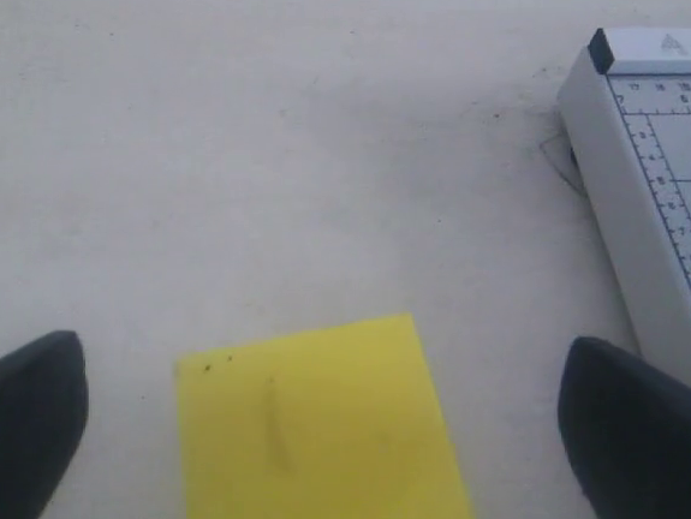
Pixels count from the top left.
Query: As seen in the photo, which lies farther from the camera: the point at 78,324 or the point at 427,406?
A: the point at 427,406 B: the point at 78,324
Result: B
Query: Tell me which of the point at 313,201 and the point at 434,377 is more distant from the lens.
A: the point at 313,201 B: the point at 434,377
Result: A
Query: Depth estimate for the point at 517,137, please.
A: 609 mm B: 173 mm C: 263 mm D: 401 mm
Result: C
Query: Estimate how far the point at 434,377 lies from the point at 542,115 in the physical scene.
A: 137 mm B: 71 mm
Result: A
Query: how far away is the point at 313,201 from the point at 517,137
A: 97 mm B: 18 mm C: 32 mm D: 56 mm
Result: A
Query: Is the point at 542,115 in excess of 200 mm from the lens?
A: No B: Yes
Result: B
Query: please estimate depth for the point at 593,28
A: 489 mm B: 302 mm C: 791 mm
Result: B
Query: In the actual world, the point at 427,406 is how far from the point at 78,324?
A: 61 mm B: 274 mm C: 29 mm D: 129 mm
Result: D
